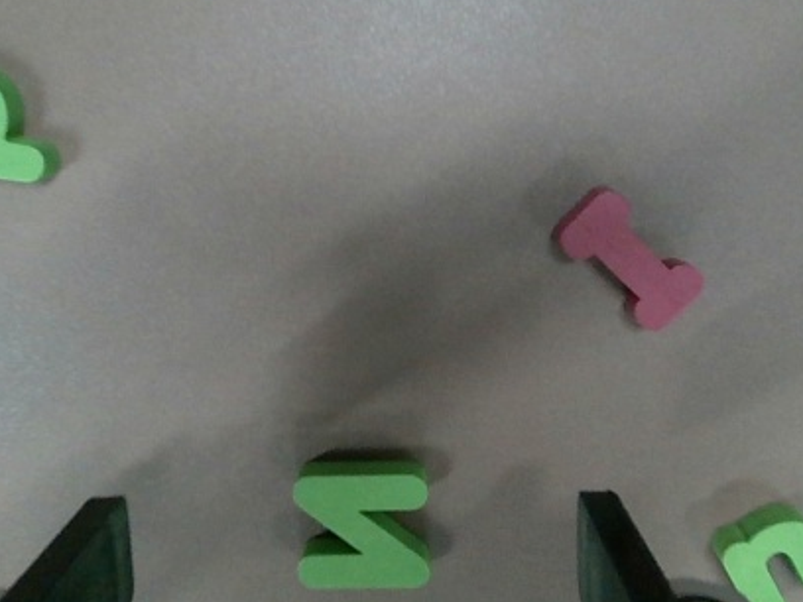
side offset the pink I-shaped letter at [595, 231]	right: 2.1 inches
fingertips to the green foam Z-shaped letter at [365, 551]	0.9 inches
the pink I-shaped letter at [595, 231] up/down offset (gripper frame)	up: 2.3 inches
